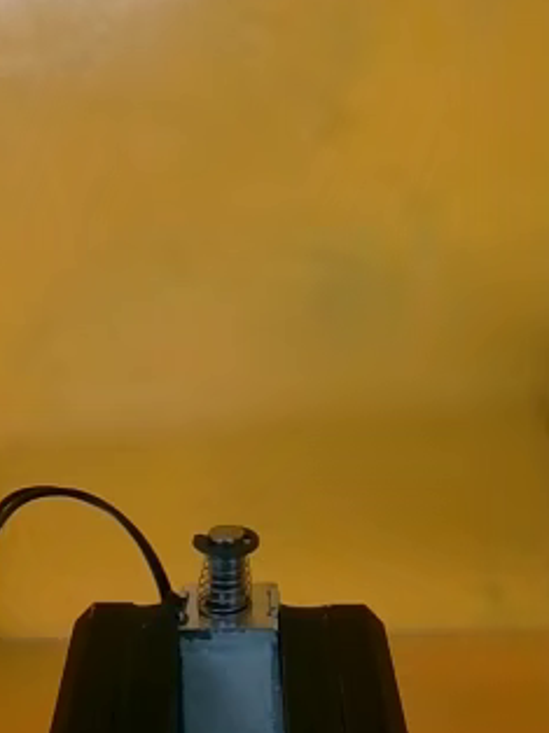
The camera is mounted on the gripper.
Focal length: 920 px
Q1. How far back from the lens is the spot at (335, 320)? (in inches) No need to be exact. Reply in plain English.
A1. Relative to the camera, the spot at (335, 320) sits at a depth of 7 inches.

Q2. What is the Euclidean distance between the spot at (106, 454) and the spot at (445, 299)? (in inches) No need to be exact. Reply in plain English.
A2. The distance separating the spot at (106, 454) and the spot at (445, 299) is roughly 3 inches.

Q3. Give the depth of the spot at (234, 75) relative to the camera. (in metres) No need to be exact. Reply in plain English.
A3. In camera coordinates, the spot at (234, 75) has a depth of 0.16 metres.

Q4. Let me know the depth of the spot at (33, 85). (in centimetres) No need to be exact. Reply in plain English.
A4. The camera is separated from the spot at (33, 85) by 16 centimetres.

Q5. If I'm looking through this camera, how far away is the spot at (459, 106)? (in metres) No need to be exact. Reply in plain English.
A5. In this image, the depth of the spot at (459, 106) is roughly 0.16 metres.

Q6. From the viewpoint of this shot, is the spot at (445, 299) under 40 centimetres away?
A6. yes

